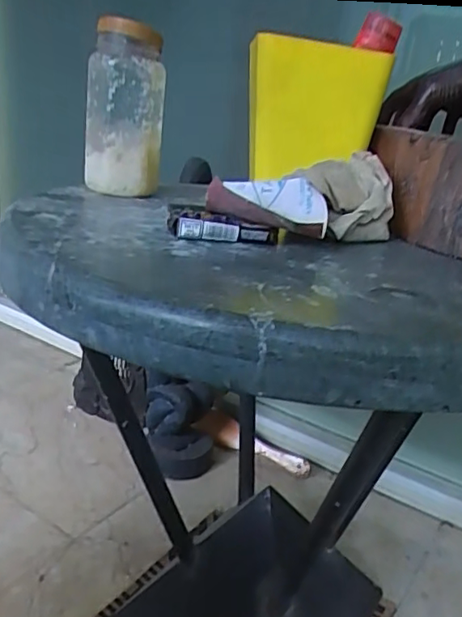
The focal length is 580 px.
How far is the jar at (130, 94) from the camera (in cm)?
57.3
